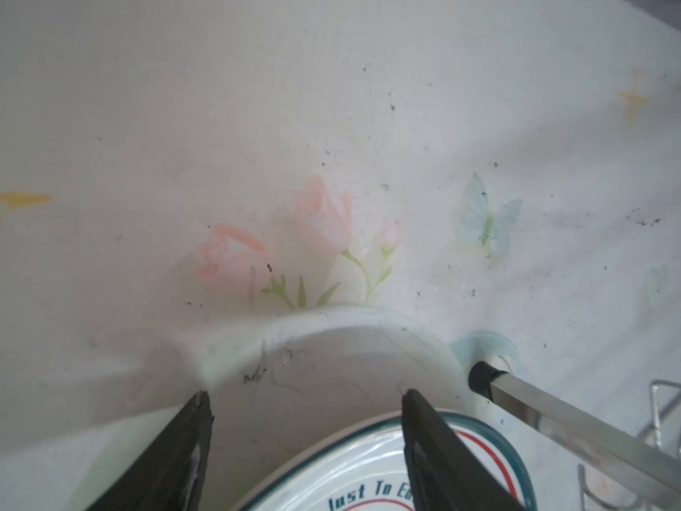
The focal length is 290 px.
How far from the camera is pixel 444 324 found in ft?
0.512

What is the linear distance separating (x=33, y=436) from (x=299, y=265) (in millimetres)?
99

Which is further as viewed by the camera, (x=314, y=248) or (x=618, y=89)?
(x=618, y=89)

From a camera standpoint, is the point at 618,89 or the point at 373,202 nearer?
the point at 373,202

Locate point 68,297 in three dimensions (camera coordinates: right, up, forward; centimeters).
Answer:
(-8.5, -1.2, 8.1)

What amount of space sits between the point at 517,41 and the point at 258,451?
0.227 meters

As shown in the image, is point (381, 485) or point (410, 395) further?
point (381, 485)

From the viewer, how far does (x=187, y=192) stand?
0.094 m

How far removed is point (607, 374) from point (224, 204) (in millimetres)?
292

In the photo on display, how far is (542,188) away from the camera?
18.1 cm

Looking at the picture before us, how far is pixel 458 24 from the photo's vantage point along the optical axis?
0.141 meters

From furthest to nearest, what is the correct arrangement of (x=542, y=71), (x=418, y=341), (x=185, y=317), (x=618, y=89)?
(x=618, y=89) → (x=542, y=71) → (x=418, y=341) → (x=185, y=317)

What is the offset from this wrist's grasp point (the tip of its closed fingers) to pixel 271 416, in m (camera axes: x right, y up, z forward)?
(-0.018, -0.014, 0.022)

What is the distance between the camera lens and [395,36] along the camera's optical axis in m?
0.125

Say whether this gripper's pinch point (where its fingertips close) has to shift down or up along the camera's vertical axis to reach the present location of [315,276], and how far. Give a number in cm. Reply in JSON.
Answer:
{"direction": "up", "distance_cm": 4.0}

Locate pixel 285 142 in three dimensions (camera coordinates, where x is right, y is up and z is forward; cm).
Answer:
(-2.2, 4.1, 10.8)

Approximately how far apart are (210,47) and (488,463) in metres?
0.209

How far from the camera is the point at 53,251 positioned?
0.078 meters

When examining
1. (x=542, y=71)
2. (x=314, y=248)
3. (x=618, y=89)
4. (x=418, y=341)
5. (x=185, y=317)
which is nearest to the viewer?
(x=185, y=317)

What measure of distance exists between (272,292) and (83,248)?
0.208ft

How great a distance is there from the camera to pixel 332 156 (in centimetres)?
11.7

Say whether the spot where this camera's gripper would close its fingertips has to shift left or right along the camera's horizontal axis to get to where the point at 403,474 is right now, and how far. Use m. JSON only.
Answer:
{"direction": "right", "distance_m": 0.038}

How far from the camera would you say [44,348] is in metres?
0.079

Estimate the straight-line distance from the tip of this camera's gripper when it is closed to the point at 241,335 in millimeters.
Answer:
36

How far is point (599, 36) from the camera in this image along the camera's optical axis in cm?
19.3

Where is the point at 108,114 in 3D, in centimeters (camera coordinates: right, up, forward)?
(-7.3, 4.1, 8.1)

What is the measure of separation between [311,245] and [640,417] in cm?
32.7
